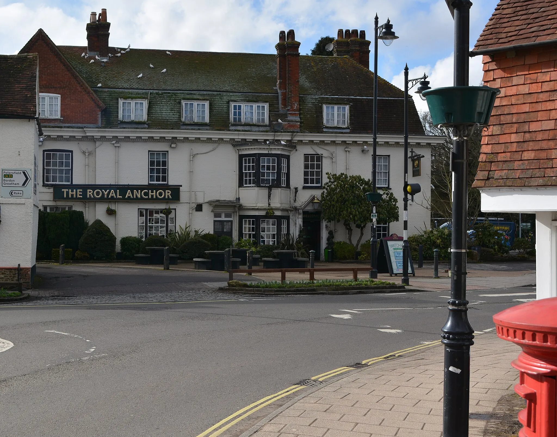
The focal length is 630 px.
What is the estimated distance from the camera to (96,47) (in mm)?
35250

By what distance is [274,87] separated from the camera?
1374 inches

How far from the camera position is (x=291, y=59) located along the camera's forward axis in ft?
111

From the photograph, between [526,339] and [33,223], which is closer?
[526,339]

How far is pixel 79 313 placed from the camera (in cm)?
1427

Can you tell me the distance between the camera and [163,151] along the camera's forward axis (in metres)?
32.9

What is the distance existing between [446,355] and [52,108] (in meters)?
30.8

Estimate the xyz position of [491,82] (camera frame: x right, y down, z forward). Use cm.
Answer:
(286, -182, 852)

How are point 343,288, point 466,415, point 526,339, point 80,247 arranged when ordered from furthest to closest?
1. point 80,247
2. point 343,288
3. point 466,415
4. point 526,339

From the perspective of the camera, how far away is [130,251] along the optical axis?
31.5 meters

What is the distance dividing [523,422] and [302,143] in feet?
100

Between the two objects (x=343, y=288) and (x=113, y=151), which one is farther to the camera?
(x=113, y=151)

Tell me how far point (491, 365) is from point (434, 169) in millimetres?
40408

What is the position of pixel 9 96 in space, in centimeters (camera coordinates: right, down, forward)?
(-851, -386, 2002)

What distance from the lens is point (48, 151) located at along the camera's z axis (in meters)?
32.3

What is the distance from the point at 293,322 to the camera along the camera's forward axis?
1320cm

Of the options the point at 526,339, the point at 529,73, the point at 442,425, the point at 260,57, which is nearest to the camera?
the point at 526,339

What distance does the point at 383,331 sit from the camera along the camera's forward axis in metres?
12.5

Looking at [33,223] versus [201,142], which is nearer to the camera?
[33,223]

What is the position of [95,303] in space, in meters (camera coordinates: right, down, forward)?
(-4.76, 2.22, 16.50)

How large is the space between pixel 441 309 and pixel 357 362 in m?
6.78

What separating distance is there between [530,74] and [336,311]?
8.23 m

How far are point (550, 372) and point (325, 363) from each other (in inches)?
246
